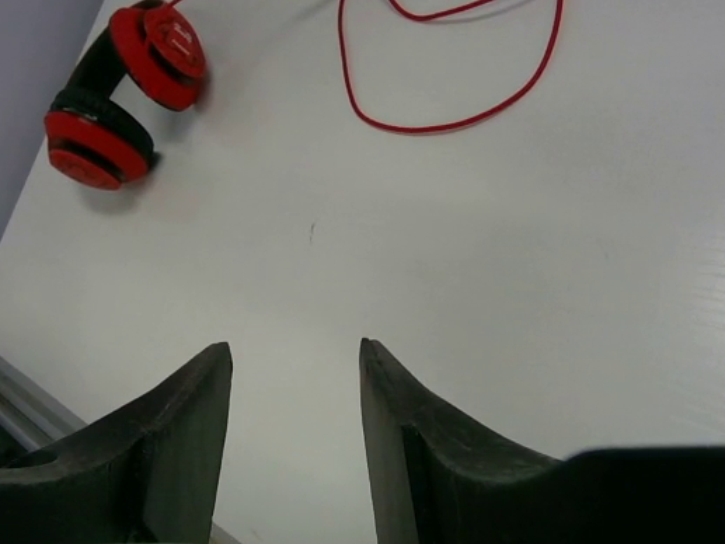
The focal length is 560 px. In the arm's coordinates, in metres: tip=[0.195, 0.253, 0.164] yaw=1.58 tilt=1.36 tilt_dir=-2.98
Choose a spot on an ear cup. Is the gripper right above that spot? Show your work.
Ear cup: at (157, 42)
Going straight down, the gripper lands at: (484, 431)
Error right in the image ≈ -0.175 m
Error up in the image ≈ 0.288 m
Image right, in the arm's axes = (cos(yaw), sin(yaw)) = (cos(1.58), sin(1.58)) = (-0.009, 1.000)
Image up, in the arm's axes = (-sin(yaw), cos(yaw)) = (-1.000, -0.009)
Move = error right * image right + error up * image up = -0.175 * (-0.009, 1.000) + 0.288 * (-1.000, -0.009) = (-0.286, -0.178) m
New position = tip + move = (0.195, 0.253) + (-0.286, -0.178) = (-0.091, 0.075) m
Length of the move = sqrt((-0.286)^2 + (-0.178)^2) = 0.337 m
Lined up (within 0.02 m)? 0.337 >= 0.02, so no
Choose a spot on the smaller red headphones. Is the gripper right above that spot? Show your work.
Smaller red headphones: at (97, 143)
Going straight down, the gripper lands at: (484, 431)
Error right in the image ≈ -0.242 m
Error up in the image ≈ 0.230 m
Image right, in the arm's axes = (cos(yaw), sin(yaw)) = (cos(1.58), sin(1.58)) = (-0.009, 1.000)
Image up, in the arm's axes = (-sin(yaw), cos(yaw)) = (-1.000, -0.009)
Move = error right * image right + error up * image up = -0.242 * (-0.009, 1.000) + 0.230 * (-1.000, -0.009) = (-0.228, -0.244) m
New position = tip + move = (0.195, 0.253) + (-0.228, -0.244) = (-0.033, 0.009) m
Length of the move = sqrt((-0.228)^2 + (-0.244)^2) = 0.334 m
Lined up (within 0.02 m)? 0.334 >= 0.02, so no
